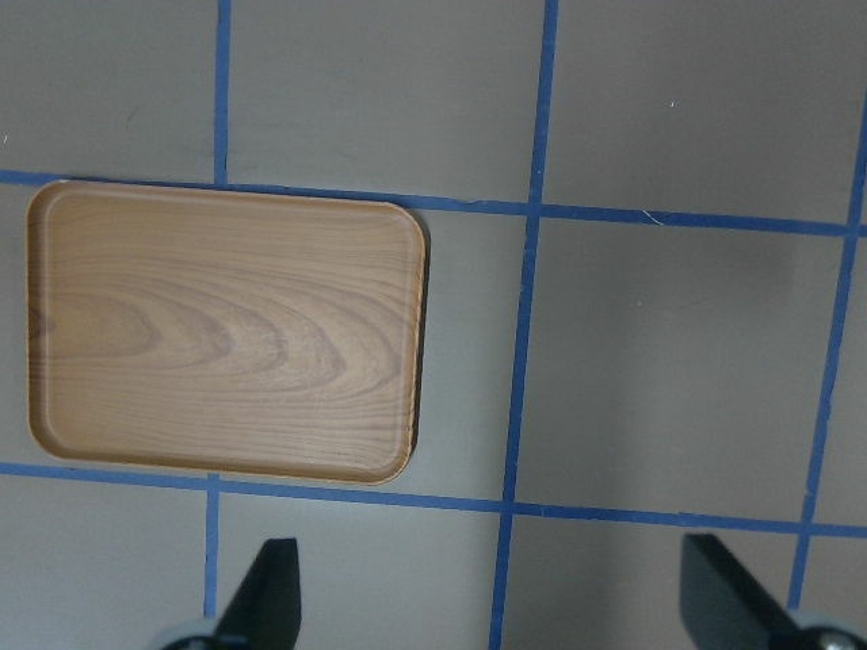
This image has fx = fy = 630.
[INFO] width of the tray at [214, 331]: 31.3 cm.
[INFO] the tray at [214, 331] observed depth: 50.3 cm.
